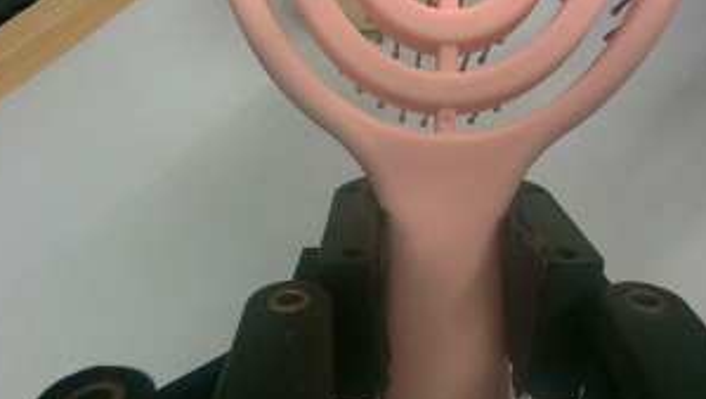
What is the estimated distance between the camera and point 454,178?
7.3cm

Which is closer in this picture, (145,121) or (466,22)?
(466,22)

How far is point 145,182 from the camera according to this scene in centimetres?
25.2

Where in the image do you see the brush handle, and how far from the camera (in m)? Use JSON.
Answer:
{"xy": [445, 275], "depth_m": 0.074}

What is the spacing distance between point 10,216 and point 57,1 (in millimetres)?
187

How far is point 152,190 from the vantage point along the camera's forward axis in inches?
9.82

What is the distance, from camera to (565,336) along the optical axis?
6.4cm

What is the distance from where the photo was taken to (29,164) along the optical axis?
274mm

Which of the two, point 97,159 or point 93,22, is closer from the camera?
point 97,159

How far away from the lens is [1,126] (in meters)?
0.291

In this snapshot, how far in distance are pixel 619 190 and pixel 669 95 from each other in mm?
54

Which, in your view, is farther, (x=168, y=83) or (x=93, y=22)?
(x=93, y=22)

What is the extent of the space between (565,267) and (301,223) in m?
0.170

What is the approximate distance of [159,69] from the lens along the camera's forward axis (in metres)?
0.287

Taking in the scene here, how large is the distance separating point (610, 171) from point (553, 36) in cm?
15.9

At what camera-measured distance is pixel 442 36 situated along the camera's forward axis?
6.9 centimetres

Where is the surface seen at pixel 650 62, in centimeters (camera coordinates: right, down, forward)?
(13.7, -6.3, 22.5)

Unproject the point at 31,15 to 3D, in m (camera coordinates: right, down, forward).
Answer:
(-0.221, -0.127, 0.367)
